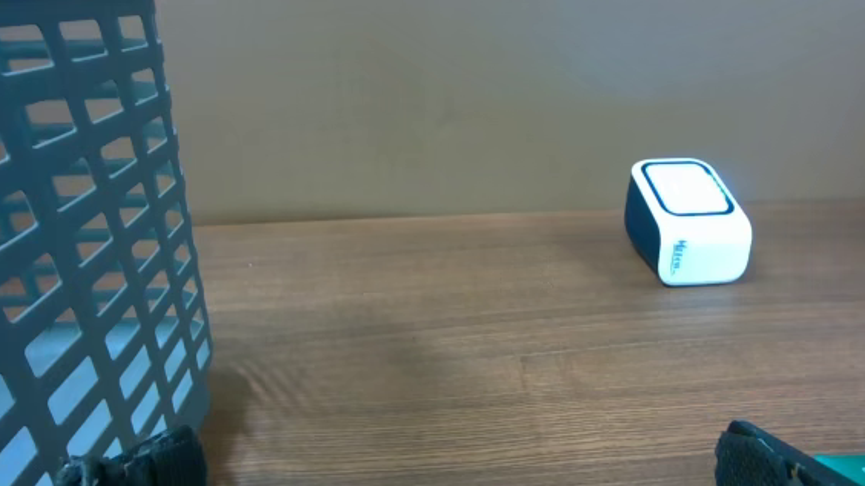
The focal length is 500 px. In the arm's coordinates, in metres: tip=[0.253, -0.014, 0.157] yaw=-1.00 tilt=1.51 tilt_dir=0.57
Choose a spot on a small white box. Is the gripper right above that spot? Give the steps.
Small white box: at (687, 227)
Where the gripper would land: below the image
Error right in the image ≈ 0.200 m
Error up in the image ≈ 0.345 m
Image right, in the arm's axes = (cos(yaw), sin(yaw)) = (cos(-1.00), sin(-1.00)) = (0.540, -0.841)
Image up, in the arm's axes = (-sin(yaw), cos(yaw)) = (0.841, 0.540)
Move = error right × image right + error up × image up = 0.200 × (0.540, -0.841) + 0.345 × (0.841, 0.540) = (0.398, 0.018) m
New position = tip + move = (0.253, -0.014) + (0.398, 0.018) = (0.651, 0.004) m
Distance to move = √(0.398² + 0.018²) = 0.398 m
Lined up (within 0.02 m)? 0.398 ≥ 0.02, so no
